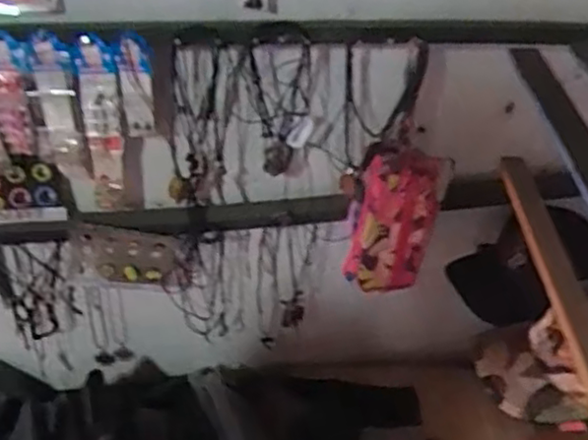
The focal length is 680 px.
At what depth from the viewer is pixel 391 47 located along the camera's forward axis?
838 mm

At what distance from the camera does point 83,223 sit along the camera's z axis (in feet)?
3.095

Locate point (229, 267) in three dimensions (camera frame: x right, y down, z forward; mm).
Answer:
(-102, 75, 1092)

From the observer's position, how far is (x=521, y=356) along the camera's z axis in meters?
0.857

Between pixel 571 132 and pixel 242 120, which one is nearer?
pixel 242 120

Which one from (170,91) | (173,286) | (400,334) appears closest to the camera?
(170,91)

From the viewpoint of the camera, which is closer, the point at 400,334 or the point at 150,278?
the point at 150,278

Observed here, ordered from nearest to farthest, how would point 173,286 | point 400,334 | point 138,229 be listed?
point 138,229, point 173,286, point 400,334

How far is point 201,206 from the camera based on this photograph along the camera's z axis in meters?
0.957

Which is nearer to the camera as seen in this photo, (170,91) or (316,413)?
(170,91)

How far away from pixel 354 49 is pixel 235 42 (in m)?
0.144

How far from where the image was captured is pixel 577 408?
820 mm

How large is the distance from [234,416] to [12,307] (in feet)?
1.200

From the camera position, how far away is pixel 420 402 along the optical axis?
3.804ft

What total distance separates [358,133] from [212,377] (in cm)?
45.4

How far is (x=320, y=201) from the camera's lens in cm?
98.9

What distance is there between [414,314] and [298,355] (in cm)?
22.5

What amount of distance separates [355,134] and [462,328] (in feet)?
1.447

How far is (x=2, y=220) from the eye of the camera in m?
0.927

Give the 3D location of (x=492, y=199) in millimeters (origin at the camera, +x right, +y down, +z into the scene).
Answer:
(296, -31, 1010)

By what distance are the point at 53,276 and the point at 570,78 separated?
0.786m

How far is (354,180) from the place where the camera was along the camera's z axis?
0.921m

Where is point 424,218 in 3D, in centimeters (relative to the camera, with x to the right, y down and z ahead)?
(17.0, -0.3, 88.3)
